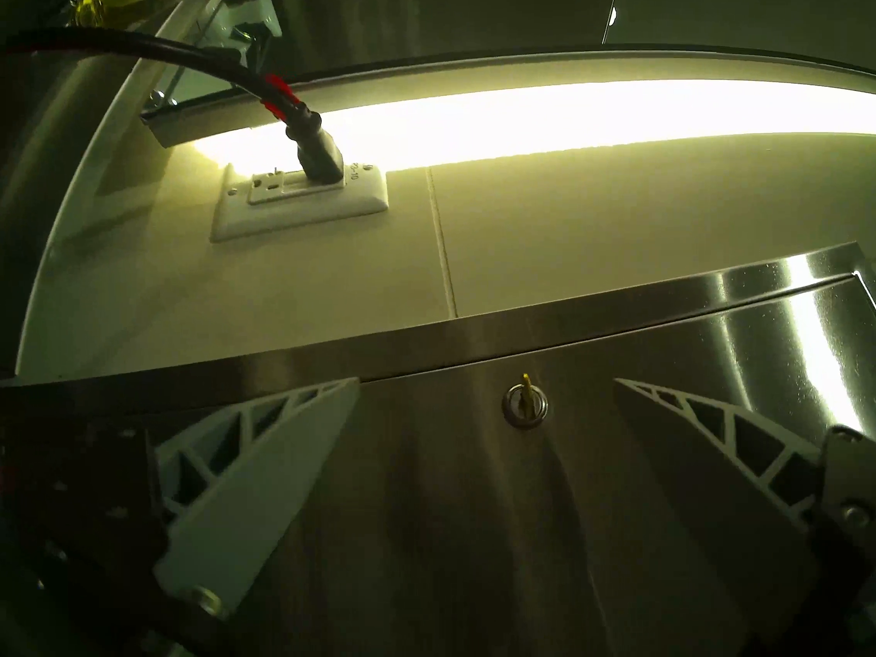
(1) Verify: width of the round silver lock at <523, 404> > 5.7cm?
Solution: No.
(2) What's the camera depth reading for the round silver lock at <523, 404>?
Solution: 18.2cm.
